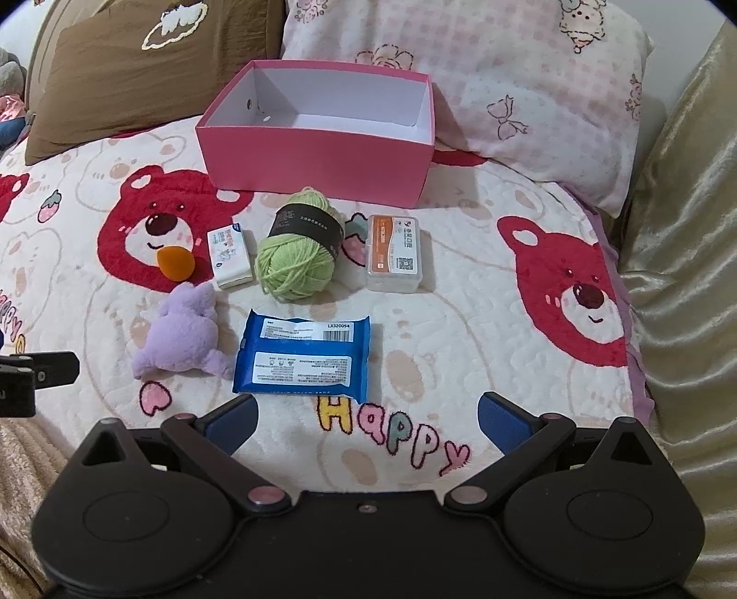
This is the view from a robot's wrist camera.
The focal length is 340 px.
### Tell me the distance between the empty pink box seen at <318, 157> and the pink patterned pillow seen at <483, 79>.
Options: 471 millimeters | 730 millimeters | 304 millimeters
304 millimeters

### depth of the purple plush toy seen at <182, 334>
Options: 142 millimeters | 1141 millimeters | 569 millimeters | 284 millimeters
284 millimeters

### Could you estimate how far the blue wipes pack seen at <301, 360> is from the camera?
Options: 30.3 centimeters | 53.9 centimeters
30.3 centimeters

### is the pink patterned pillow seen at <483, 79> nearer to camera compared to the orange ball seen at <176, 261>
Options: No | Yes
No

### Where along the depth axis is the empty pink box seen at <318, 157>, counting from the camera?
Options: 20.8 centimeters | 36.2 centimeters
36.2 centimeters

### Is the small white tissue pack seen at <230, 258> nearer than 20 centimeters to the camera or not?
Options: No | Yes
No

